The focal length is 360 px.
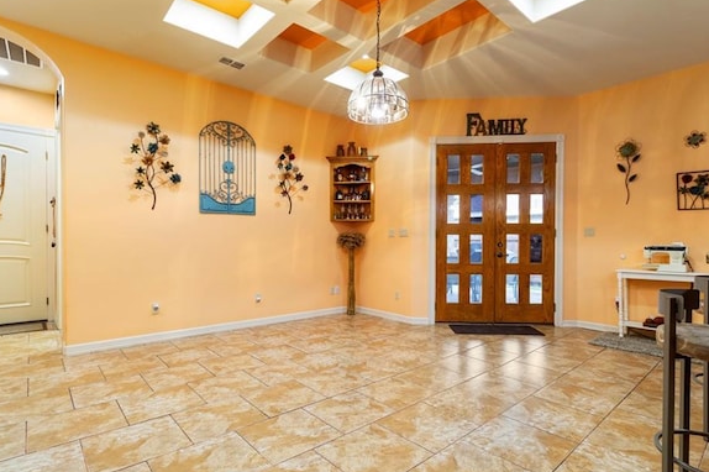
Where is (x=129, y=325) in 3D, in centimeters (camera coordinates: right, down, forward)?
(-240, 95, 376)

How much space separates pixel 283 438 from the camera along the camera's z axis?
207cm

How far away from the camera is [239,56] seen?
3.77 m

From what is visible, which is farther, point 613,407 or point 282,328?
point 282,328

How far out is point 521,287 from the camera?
489 cm

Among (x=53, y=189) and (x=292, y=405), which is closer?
(x=292, y=405)

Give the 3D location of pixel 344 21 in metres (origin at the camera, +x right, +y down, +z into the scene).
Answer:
(-0.10, -1.94, 3.32)

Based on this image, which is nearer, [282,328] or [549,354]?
[549,354]

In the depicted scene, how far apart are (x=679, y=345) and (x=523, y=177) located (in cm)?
380

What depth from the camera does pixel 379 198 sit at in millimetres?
5405

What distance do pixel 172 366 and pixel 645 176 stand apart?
5.48m

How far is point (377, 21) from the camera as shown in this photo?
10.2 ft

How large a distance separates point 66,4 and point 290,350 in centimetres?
360

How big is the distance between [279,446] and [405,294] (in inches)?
130

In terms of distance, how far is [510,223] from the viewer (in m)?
4.91

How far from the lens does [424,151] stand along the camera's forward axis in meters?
5.04

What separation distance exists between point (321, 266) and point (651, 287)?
4114mm

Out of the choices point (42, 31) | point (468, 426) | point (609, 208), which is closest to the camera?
point (468, 426)

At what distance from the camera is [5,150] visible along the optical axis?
14.6 feet

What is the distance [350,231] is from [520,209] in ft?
7.98

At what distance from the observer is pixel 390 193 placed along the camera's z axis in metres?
5.29

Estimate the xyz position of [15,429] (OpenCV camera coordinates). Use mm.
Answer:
(-2046, 1166, 2101)

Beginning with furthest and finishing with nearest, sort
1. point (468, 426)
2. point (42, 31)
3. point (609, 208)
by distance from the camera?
point (609, 208) > point (42, 31) > point (468, 426)
